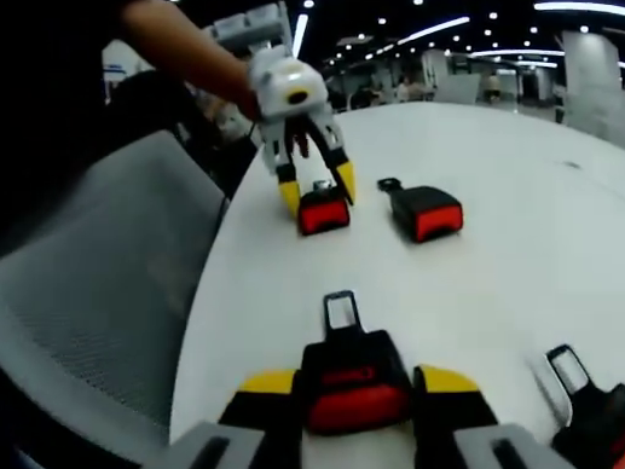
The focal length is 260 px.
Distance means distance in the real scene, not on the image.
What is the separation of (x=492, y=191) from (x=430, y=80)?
241.31 inches

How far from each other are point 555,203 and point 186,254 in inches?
18.45

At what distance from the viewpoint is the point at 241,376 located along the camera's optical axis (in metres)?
0.14

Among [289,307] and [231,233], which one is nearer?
[289,307]

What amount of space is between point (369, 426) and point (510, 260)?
0.17m

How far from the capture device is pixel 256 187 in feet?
1.55

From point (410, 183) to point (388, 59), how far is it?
6.16 metres

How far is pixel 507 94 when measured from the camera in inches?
151.49

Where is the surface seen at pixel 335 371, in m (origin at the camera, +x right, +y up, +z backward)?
(0.009, -0.061, -0.102)

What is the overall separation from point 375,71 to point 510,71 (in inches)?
126.46

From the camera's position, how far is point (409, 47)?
4454mm

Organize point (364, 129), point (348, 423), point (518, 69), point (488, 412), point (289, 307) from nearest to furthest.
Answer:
point (488, 412)
point (348, 423)
point (289, 307)
point (364, 129)
point (518, 69)

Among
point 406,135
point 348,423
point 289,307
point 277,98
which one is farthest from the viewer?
point 406,135

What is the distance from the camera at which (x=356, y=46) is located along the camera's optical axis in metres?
4.76

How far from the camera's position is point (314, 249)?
0.24 meters

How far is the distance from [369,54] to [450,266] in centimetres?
636.9

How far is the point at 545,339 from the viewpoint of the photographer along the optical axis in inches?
3.75

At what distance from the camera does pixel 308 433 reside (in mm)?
101

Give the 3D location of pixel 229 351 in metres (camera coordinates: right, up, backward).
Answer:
(-0.062, -0.081, -0.162)

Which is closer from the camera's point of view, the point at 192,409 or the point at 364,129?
the point at 192,409

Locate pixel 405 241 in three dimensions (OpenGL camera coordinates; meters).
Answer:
(0.082, -0.005, -0.217)

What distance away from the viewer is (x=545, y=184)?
24.4 centimetres

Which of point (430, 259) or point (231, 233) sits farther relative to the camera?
point (231, 233)
